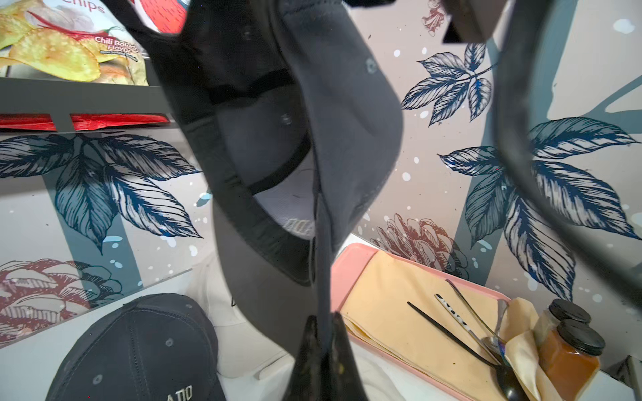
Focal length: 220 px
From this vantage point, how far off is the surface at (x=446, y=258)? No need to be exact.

0.60 meters

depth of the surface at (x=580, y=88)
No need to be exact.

0.37 meters

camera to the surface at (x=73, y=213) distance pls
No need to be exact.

0.42 meters

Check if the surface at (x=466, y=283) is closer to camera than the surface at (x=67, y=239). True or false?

false

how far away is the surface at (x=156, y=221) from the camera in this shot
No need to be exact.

0.52 meters

